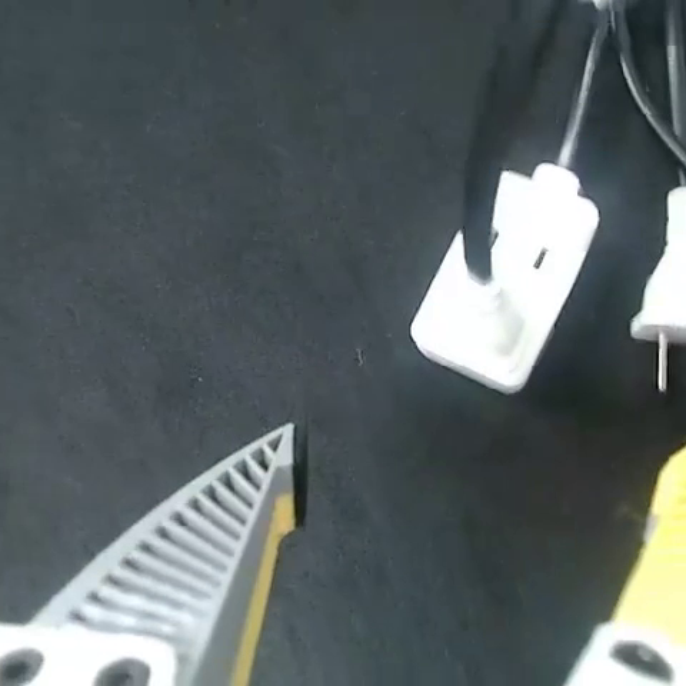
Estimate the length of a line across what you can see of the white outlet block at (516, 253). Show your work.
Actual size ≈ 5.4 cm
Edge pixels: (459, 372), (559, 166)
Size in pixels = √((559 − 459)² + (372 − 166)²) = 229 px
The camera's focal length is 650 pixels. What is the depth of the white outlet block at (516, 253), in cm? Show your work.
Distance from the camera = focal length × actual size / size in pixels = 650 × 5.4 / 229 = 15.3 cm
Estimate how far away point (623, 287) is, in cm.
16.2
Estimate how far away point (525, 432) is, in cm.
16.2
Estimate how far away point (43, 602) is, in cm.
17.9
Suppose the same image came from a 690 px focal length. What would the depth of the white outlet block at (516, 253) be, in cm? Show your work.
Distance from the camera = focal length × actual size / size in pixels = 690 × 5.4 / 229 = 16.3 cm
